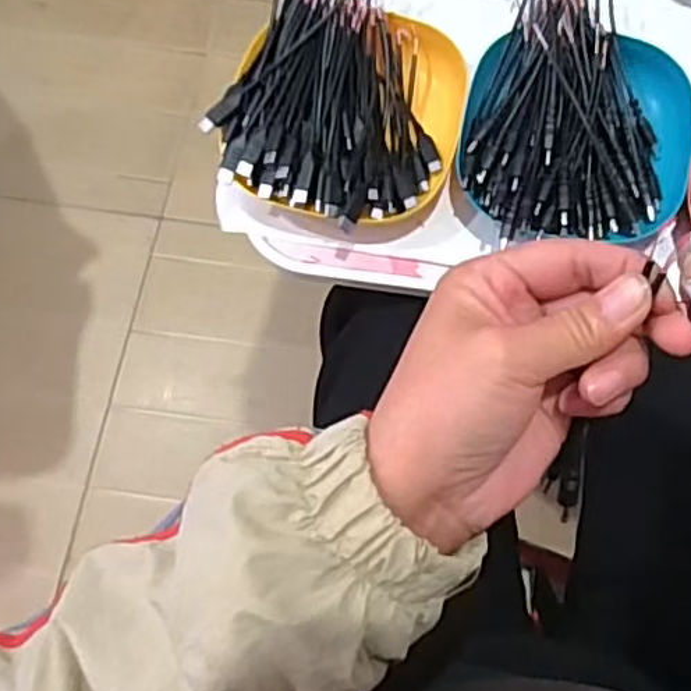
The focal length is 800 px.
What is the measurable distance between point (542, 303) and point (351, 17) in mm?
280

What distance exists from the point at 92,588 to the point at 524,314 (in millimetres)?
185

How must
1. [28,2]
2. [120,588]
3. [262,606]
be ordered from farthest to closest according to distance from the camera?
[28,2] → [120,588] → [262,606]

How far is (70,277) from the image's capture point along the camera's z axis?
43.36 inches

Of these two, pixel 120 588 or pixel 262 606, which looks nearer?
pixel 262 606

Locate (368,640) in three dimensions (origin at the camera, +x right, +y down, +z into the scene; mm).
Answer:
(10, 98, 277)

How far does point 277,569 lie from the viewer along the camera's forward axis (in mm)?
265

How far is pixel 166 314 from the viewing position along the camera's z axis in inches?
42.64

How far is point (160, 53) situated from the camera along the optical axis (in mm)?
1158

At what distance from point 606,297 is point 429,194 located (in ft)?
0.726

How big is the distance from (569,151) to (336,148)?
0.136m

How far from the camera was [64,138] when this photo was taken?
115.1cm

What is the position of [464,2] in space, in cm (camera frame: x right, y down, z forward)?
(8.2, -23.3, 52.6)

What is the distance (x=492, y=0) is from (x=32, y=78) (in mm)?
872

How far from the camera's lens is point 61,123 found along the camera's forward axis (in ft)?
3.814

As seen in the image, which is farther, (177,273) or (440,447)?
(177,273)

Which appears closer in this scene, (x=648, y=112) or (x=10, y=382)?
(x=648, y=112)

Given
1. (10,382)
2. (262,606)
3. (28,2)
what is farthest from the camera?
(28,2)

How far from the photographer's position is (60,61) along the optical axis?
47.42 inches

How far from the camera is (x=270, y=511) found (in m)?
0.276

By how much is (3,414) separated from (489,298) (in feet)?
3.003

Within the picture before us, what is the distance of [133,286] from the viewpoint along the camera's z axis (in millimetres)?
1091

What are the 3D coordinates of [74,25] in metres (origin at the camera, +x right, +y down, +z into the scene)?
(-0.371, -0.458, 1.214)
